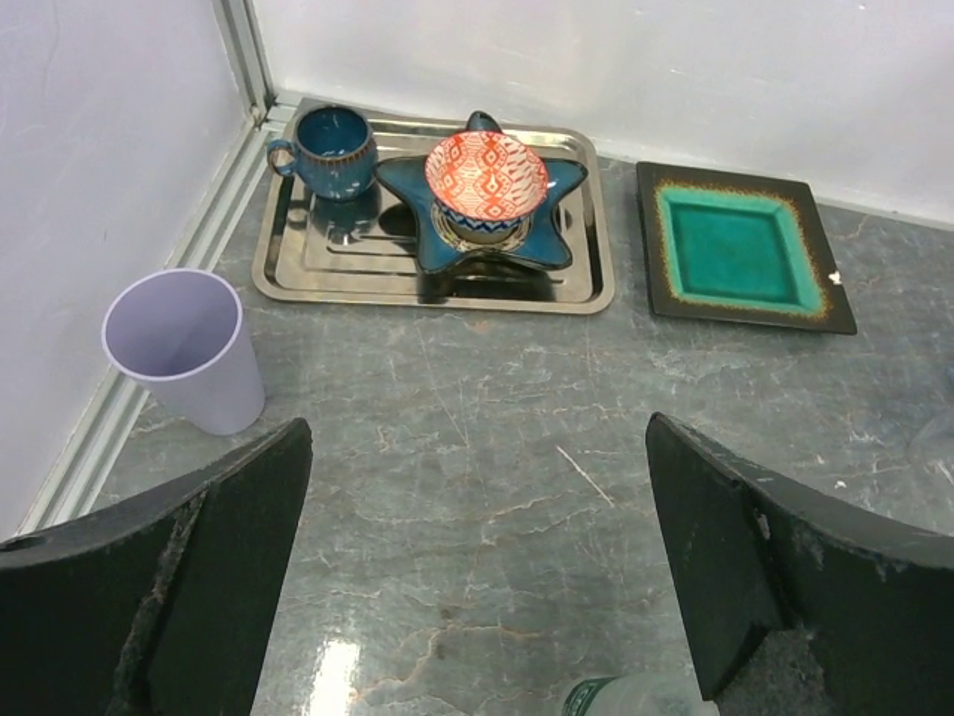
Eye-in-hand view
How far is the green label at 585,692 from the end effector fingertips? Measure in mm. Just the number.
323
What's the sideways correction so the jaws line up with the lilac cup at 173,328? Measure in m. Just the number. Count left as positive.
0.220
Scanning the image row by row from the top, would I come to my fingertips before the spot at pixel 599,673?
yes
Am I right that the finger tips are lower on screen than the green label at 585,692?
no
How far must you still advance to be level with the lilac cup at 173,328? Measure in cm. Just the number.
19.9
